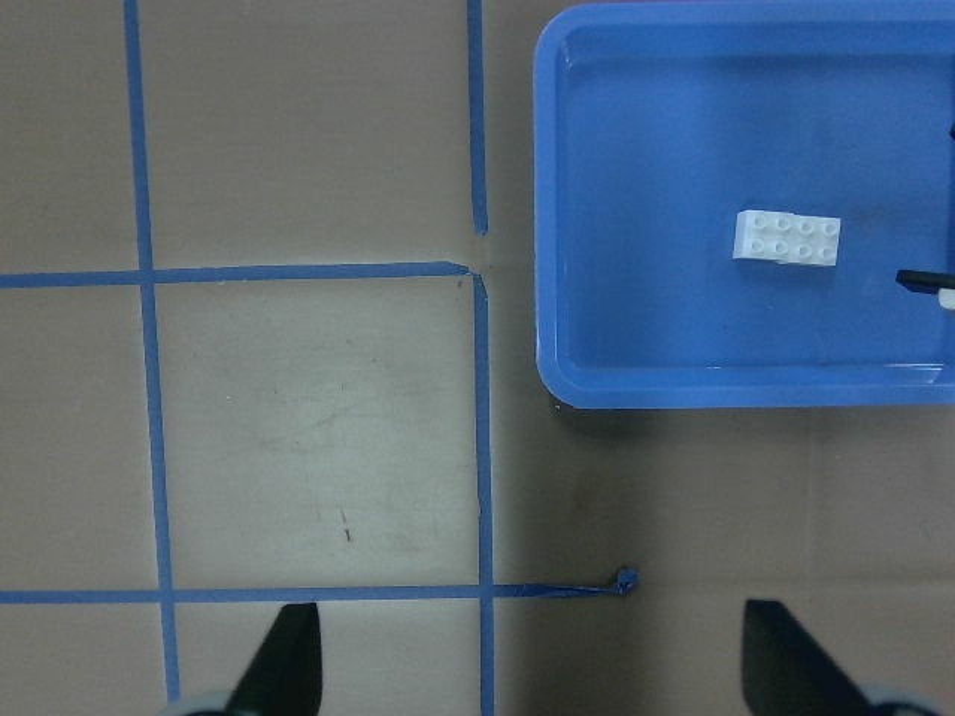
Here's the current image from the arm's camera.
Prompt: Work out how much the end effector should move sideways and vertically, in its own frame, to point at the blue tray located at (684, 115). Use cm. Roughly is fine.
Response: You'd move 13 cm to the right and 19 cm up.

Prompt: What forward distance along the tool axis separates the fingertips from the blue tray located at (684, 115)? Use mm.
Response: That'd be 346 mm.

